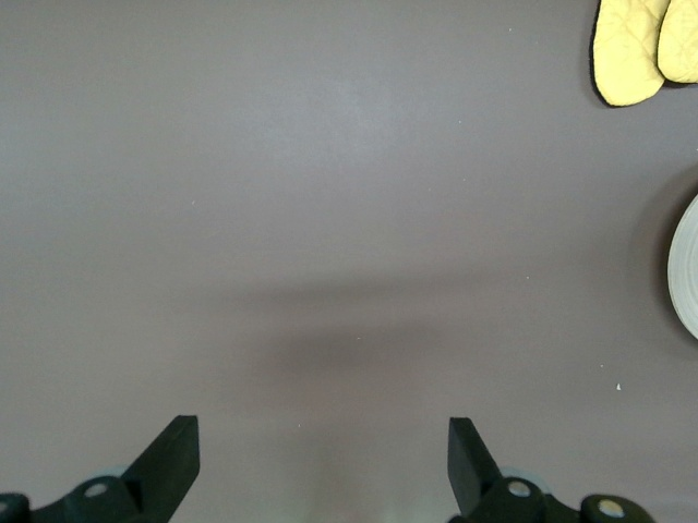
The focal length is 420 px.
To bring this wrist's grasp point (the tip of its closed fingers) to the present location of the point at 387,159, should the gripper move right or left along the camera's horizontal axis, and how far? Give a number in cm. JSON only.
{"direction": "right", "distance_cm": 5.7}

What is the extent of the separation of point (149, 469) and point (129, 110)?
0.555 m

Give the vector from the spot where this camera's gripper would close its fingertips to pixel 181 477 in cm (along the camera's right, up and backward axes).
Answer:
(-4.5, -0.7, 2.8)

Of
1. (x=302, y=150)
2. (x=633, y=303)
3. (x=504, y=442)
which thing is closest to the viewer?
(x=302, y=150)

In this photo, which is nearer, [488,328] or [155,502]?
[155,502]

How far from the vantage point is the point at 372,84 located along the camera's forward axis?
0.542 meters

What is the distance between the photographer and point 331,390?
24.33 inches

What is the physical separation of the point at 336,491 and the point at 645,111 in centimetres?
69.7

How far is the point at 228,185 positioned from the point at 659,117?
578 mm

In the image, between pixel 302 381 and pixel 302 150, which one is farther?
pixel 302 381

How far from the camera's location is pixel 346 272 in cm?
58.5

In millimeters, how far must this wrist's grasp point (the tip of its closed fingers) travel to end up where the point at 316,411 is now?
486

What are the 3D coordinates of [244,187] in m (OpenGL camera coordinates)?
(-0.144, 0.105, -0.565)

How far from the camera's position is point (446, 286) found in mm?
591

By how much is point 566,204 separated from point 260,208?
0.416 metres

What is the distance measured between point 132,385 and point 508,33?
0.709 meters

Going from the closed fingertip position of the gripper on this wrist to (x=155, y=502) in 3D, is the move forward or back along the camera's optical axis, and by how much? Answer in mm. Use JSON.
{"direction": "back", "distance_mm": 45}

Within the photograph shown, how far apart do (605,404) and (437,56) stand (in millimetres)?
556

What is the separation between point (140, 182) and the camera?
56.3cm

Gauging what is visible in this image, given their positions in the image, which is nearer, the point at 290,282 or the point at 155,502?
the point at 155,502

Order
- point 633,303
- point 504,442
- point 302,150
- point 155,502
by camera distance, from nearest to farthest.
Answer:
point 155,502, point 302,150, point 633,303, point 504,442

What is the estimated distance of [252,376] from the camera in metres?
0.613

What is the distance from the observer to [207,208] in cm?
57.0

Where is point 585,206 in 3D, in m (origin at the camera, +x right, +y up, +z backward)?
(0.318, 0.082, -0.574)

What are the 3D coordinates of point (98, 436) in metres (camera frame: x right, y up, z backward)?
(-0.383, -0.257, -0.632)

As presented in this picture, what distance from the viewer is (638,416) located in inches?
24.92

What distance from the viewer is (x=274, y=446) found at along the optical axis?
2.085ft
